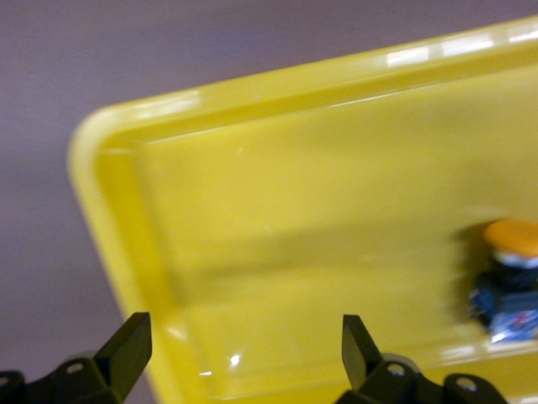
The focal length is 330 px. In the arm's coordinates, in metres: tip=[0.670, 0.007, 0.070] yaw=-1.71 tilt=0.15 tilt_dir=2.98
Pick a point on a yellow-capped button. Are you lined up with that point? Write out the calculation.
Yellow-capped button: pixel (514, 278)
Going straight down, the gripper lands at: (255, 260)
Gap right in the picture ≈ 0.171 m
Gap up in the picture ≈ -0.005 m
Picture right, in the arm's axes = (cos(yaw), sin(yaw)) = (cos(-1.71), sin(-1.71)) = (-0.139, -0.990)
Picture up, in the arm's axes = (-sin(yaw), cos(yaw)) = (0.990, -0.139)
Move = gap right · picture right + gap up · picture up = 0.171 · (-0.139, -0.990) + (-0.005) · (0.990, -0.139) = (-0.029, -0.169) m
Target = tip + move = (0.670, 0.007) + (-0.029, -0.169) = (0.641, -0.162) m
Length of the move = √((-0.029)² + (-0.169)²) = 0.171 m
Lined up (within 0.02 m)? 0.171 ≥ 0.02, so no
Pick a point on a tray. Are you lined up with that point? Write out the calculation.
Tray: pixel (252, 100)
Going straight down, the gripper lands at: (255, 260)
Gap right in the picture ≈ 0.003 m
Gap up in the picture ≈ 0.107 m
Picture right, in the arm's axes = (cos(yaw), sin(yaw)) = (cos(-1.71), sin(-1.71)) = (-0.139, -0.990)
Picture up, in the arm's axes = (-sin(yaw), cos(yaw)) = (0.990, -0.139)
Move = gap right · picture right + gap up · picture up = 0.003 · (-0.139, -0.990) + 0.107 · (0.990, -0.139) = (0.106, -0.018) m
Target = tip + move = (0.670, 0.007) + (0.106, -0.018) = (0.776, -0.011) m
Length of the move = √(0.106² + (-0.018)²) = 0.108 m
Lined up (within 0.02 m)? 0.108 ≥ 0.02, so no
